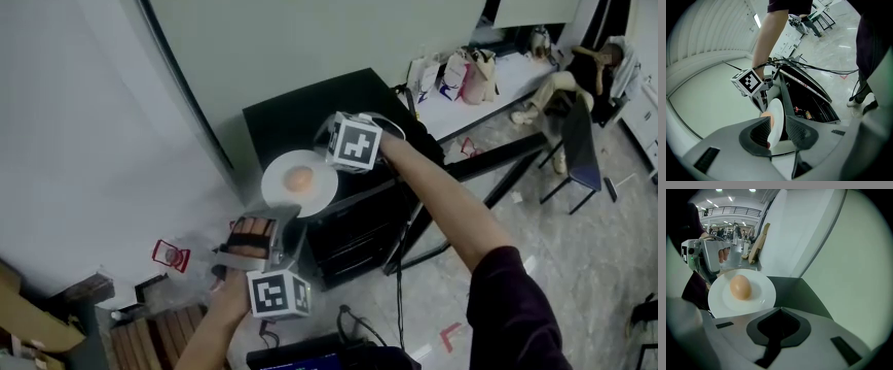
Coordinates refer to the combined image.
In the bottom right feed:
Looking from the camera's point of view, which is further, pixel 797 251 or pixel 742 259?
pixel 742 259

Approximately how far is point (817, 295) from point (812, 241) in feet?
1.658

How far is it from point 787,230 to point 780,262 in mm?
454

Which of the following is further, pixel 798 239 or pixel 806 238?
pixel 798 239

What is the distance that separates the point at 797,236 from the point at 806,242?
16.7 centimetres

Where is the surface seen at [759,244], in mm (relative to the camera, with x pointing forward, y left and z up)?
(1254, 584, 970)

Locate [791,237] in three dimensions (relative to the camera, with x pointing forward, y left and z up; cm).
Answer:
(51.1, -12.8, 48.6)

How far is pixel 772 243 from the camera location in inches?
34.75

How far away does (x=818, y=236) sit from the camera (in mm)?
330

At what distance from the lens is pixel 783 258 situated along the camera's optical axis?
0.650 meters

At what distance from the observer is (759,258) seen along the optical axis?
4.698 feet

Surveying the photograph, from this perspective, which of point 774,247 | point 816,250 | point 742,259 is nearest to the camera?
point 816,250

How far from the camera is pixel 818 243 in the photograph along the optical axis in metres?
0.380

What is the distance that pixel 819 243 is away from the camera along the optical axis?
0.380 metres

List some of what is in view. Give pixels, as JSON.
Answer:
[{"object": "plate", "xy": [760, 295]}]

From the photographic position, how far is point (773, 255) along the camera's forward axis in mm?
828

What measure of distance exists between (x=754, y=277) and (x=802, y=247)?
1.517ft

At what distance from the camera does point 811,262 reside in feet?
1.667
